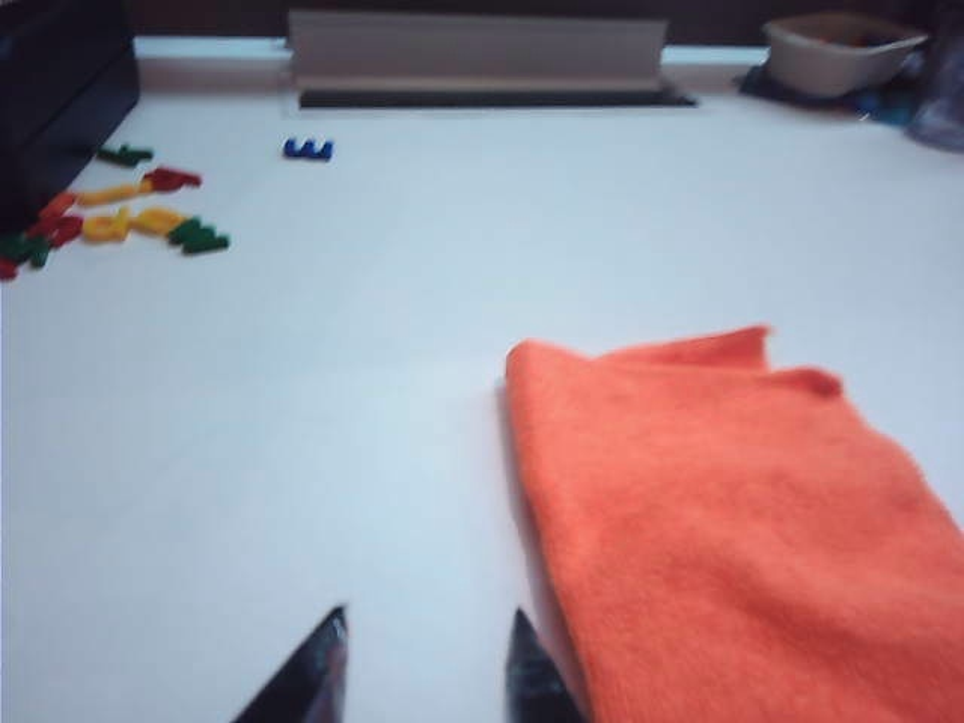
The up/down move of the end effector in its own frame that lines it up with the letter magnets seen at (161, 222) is 4.1 centimetres down.
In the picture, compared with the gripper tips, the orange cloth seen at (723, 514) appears higher.
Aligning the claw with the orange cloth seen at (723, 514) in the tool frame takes 8.8 centimetres right and 8.3 centimetres down.
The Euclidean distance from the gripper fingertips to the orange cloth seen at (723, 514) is 17.0 centimetres.
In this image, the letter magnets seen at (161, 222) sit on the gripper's left.
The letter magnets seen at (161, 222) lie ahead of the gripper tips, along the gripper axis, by 31.8 centimetres.
